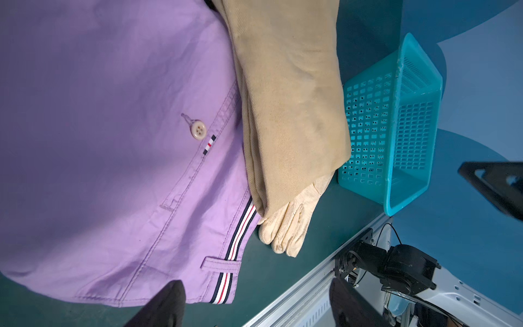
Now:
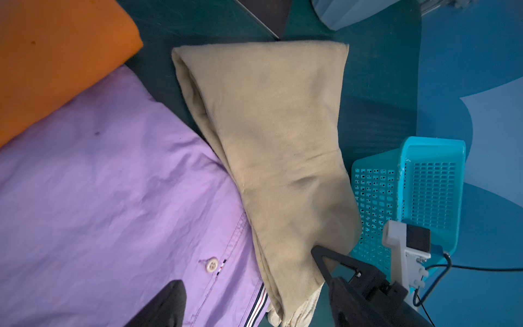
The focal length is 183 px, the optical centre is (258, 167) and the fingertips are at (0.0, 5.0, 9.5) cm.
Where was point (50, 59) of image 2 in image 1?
out of view
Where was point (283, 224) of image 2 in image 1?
[280, 100]
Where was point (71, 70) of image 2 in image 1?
out of view
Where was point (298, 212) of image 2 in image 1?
[296, 101]
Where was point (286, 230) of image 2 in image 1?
[283, 109]
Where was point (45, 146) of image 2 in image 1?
out of view
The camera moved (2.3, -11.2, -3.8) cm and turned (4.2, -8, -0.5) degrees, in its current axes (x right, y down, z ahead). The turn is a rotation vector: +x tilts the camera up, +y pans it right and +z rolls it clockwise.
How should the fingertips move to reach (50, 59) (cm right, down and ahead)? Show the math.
Same point in image 1: out of view, so can't triangulate
Depth ≈ 12.9 cm
Right of the camera ≈ -14.7 cm
Down from the camera ≈ -7.2 cm
Offset = (right, down, depth) − fingertips = (-14.7, -7.2, 12.9) − (0.0, 5.0, 9.5) = (-14.7, -12.2, 3.4) cm
If I closed now, would that point be between the fingertips? no
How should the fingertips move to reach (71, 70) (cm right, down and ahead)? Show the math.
Same point in image 1: out of view, so can't triangulate
Depth ≈ 13.7 cm
Right of the camera ≈ -14.1 cm
Down from the camera ≈ -6.8 cm
Offset = (right, down, depth) − fingertips = (-14.1, -6.8, 13.7) − (0.0, 5.0, 9.5) = (-14.1, -11.8, 4.2) cm
If I closed now, would that point be between the fingertips? no
